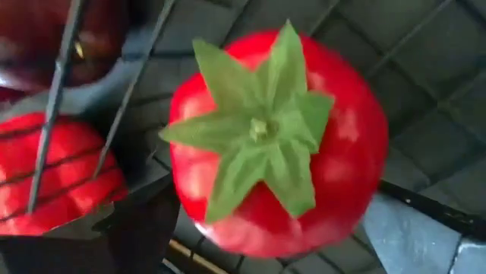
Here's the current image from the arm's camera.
> Say left or right: where is the dark red apple at (33, 18) relative to the gripper in the picture?
Left
> The tomato at (77, 192) stays put while the dark red apple at (33, 18) is moved to it. Is that move closer to the camera or farther from the camera?
Farther
> Which way does the dark red apple at (33, 18) have to go in the picture to reach the tomato at (77, 192)? Up or down?
Down
> Is the gripper on the left-hand side of the tomato at (77, 192)?
No
